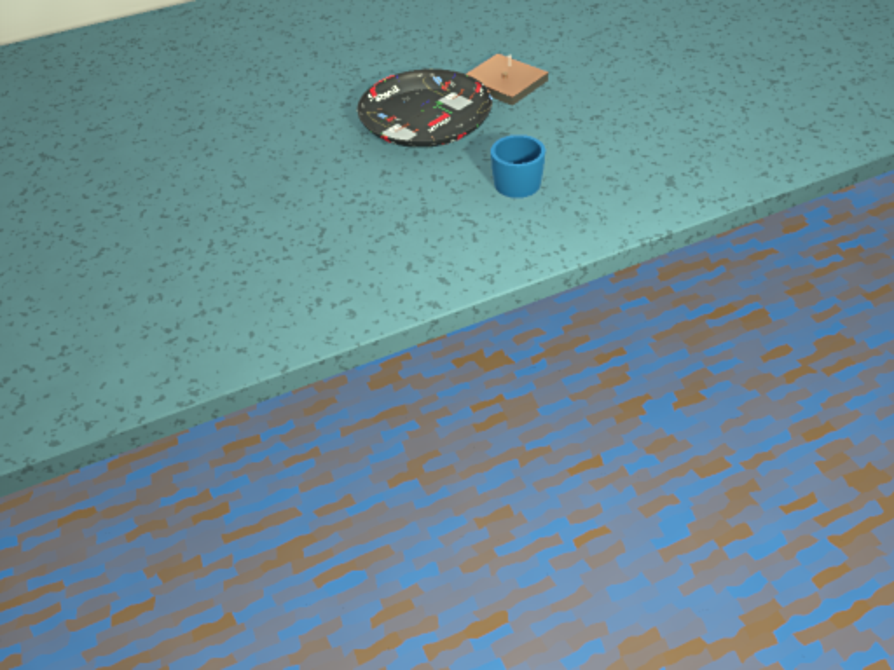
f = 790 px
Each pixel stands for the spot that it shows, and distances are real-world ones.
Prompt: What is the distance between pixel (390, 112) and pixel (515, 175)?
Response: 24.0 centimeters.

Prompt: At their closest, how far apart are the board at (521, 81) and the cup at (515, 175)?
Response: 13.7 centimeters.

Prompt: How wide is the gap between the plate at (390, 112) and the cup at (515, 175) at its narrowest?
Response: 6.6 centimeters.

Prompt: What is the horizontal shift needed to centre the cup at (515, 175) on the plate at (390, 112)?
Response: 18.0 centimeters.

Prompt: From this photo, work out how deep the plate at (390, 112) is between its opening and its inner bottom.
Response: 1.9 centimeters.

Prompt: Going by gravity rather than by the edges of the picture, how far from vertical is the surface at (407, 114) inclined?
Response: 90°.

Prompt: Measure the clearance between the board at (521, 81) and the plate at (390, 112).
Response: 0.8 centimeters.

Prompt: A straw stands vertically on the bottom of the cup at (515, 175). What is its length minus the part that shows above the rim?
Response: 4.3 centimeters.

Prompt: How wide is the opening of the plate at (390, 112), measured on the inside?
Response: 16.5 centimeters.

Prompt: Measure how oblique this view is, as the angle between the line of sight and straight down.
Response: 43°.

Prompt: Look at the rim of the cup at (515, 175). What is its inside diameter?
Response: 5.1 centimeters.

